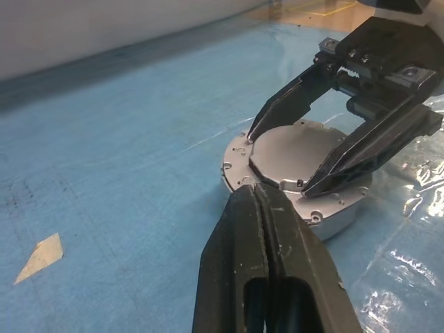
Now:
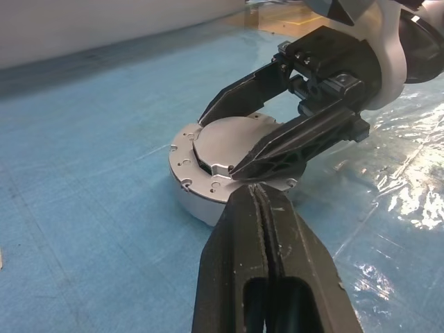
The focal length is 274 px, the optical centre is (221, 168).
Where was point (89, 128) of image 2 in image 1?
[127, 125]
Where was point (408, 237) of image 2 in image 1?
out of view
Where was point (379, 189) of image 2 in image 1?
[422, 184]
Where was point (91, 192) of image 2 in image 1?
[136, 186]
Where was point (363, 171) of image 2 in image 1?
[404, 165]
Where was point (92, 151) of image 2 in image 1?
[132, 147]
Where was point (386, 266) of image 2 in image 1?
[433, 260]
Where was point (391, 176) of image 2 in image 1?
[434, 171]
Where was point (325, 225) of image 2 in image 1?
[368, 220]
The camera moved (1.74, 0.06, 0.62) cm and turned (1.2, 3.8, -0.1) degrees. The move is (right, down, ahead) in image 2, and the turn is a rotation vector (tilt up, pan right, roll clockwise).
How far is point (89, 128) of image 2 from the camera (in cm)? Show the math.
In image 1: (127, 125)
Lens distortion: small
Without the rotation = (127, 125) rotated by (-1.2, -3.8, 0.1) degrees = (107, 130)
Disparity in x = 107 − 89 = 18 px
Pixels from centre = 107 − 221 = -114 px
Depth = (focal length × move right − pixels from centre × move ahead) / disparity = (274 × 1.74 − (-114) × 0.62) / 18 = (476.76 − (-70.68)) / 18 = 547.44 / 18 = 30.4 cm
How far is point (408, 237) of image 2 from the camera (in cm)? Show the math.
In image 1: out of view, so can't triangulate
Depth ≈ 16.9 cm
